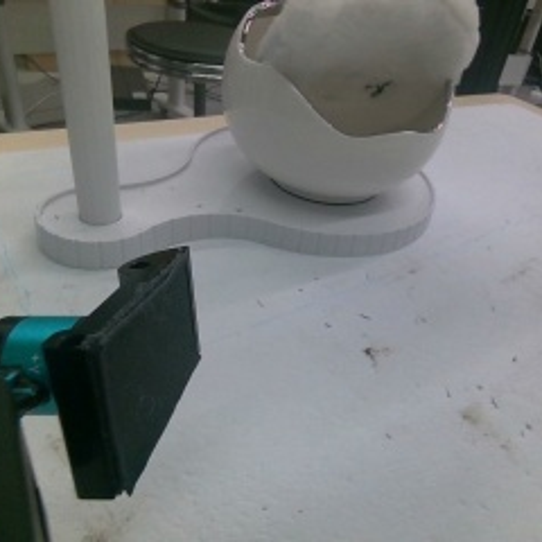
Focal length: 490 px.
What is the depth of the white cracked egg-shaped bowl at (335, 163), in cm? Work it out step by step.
True size: about 12.3 cm
Edge pixels: (225, 70), (423, 163)
Size in pixels = sqrt((423 - 225)^2 + (163 - 70)^2) = 219 px
Depth = focal length * true size / size in pixels = 490 * 12.3 / 219 = 27.5 cm
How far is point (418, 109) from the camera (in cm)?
29.4
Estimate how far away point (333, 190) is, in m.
0.28
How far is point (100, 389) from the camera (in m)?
0.07
